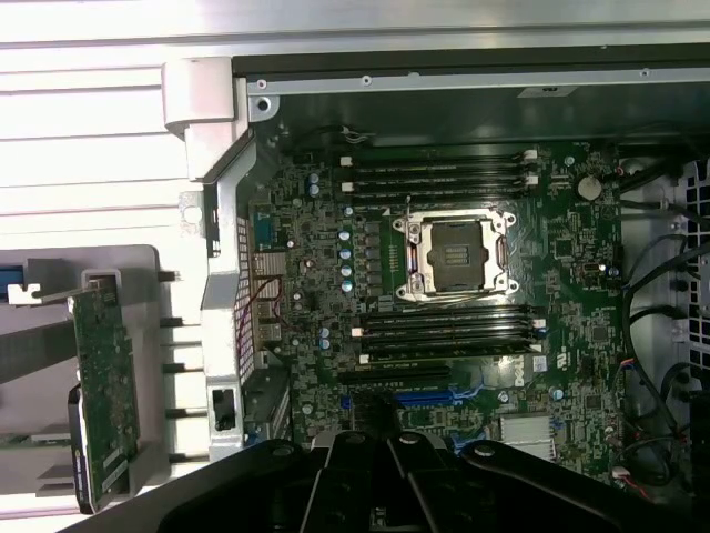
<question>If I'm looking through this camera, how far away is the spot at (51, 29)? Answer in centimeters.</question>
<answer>36.5</answer>
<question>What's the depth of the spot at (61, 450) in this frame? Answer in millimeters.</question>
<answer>346</answer>
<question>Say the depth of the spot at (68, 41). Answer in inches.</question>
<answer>14.4</answer>
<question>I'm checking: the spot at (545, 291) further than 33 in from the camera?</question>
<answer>no</answer>
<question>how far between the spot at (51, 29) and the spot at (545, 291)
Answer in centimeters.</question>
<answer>47.1</answer>
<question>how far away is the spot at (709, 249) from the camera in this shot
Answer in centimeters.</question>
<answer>30.4</answer>
